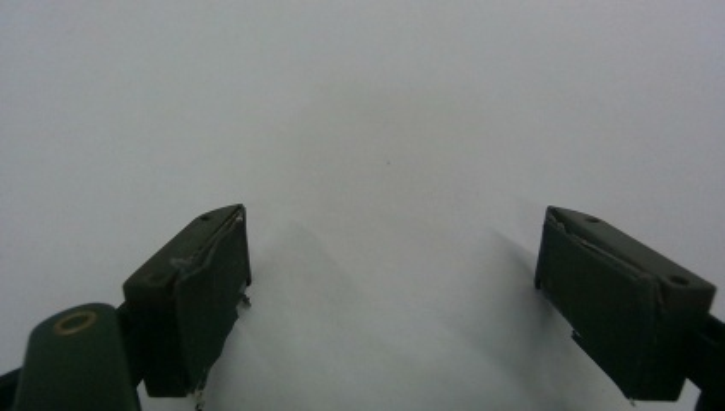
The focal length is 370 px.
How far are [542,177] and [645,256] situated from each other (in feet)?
0.226

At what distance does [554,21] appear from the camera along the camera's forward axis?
173mm

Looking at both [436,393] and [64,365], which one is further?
[436,393]

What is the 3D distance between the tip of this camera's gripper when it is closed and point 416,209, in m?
0.013

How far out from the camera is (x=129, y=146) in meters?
0.128

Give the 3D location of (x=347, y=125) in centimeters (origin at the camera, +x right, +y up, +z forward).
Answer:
(-0.5, 2.9, 13.6)

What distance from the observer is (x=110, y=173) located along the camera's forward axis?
12.2cm

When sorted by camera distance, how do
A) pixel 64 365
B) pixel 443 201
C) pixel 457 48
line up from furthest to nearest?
pixel 457 48 → pixel 443 201 → pixel 64 365

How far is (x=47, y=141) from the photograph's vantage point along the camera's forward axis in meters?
0.127

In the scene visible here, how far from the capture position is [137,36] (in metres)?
0.154

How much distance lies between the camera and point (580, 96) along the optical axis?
0.494 ft

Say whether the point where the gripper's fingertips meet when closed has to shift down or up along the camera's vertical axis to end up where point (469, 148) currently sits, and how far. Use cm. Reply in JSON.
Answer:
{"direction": "up", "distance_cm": 2.7}

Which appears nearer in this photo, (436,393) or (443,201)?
(436,393)

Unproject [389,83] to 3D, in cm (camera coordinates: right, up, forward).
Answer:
(1.1, 4.8, 14.7)

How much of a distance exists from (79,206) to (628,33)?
0.765ft

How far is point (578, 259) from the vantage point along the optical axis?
0.075 metres

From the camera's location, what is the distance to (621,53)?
0.538 ft

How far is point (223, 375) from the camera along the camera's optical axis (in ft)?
0.312

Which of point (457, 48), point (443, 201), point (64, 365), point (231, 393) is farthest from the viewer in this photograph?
point (457, 48)

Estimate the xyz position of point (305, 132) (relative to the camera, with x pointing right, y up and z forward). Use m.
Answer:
(-0.020, 0.026, 0.133)

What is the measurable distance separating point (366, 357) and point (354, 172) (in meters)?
0.059

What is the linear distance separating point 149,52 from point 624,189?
18.7 centimetres

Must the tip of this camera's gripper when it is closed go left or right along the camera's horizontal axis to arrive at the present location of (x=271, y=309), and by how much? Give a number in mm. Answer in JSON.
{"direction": "left", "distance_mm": 34}

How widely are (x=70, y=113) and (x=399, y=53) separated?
12.7cm

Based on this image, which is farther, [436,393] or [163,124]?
[163,124]

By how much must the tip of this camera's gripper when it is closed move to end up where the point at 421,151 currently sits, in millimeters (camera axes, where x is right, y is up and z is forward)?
(12, 26, 20)
